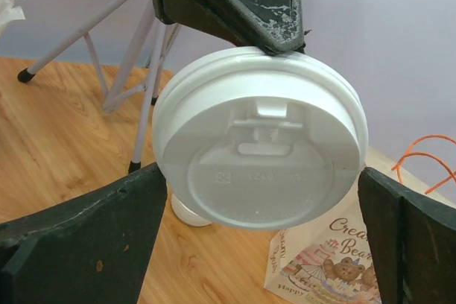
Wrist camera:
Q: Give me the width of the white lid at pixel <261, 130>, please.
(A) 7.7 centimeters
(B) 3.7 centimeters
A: A
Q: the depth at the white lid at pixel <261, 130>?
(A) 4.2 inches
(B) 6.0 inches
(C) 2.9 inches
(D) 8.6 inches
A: A
